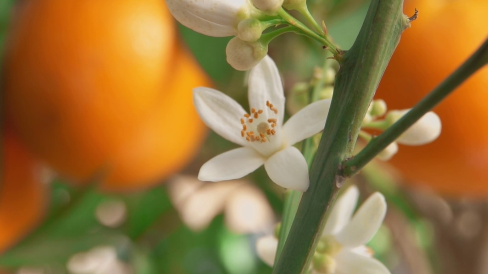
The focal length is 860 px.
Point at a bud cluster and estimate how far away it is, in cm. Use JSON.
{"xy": [238, 9], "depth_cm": 15.8}
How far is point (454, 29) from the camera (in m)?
0.305
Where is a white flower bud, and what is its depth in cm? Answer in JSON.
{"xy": [207, 5], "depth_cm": 15.6}
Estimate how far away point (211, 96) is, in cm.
16.8
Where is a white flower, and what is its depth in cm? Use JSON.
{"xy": [259, 130], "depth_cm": 17.0}
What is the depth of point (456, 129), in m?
0.295
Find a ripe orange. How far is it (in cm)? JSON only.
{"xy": [86, 59], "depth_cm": 32.9}
